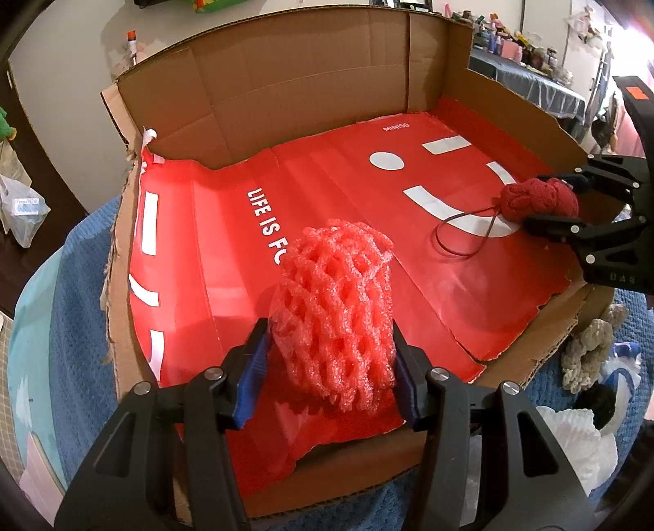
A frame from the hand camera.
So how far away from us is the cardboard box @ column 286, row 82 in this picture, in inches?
roughly 7.4 in
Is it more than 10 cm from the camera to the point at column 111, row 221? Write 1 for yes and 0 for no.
1
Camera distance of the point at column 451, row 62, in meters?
roughly 0.211 m
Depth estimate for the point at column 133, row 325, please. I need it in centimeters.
roughly 8.9 cm
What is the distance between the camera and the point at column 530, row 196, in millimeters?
roughly 146 mm
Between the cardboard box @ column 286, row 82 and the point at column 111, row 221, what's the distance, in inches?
roughly 9.6 in
